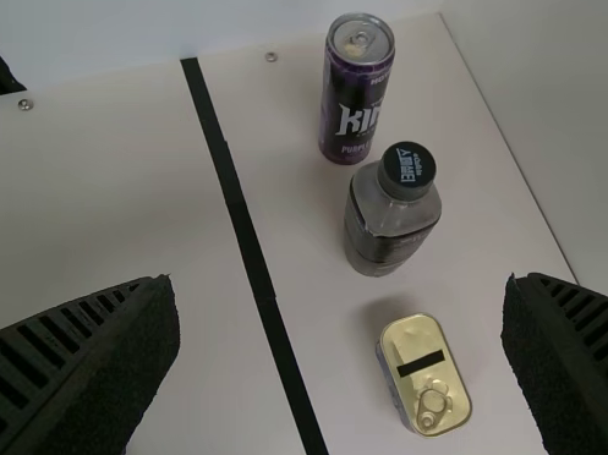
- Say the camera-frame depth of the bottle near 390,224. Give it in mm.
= 364
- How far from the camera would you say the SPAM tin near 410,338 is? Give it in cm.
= 41.6
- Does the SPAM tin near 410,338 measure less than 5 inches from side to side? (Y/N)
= Y.
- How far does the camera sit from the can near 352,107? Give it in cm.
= 42.1
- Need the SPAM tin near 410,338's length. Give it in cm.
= 9.9
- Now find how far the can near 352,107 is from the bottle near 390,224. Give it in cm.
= 12.5
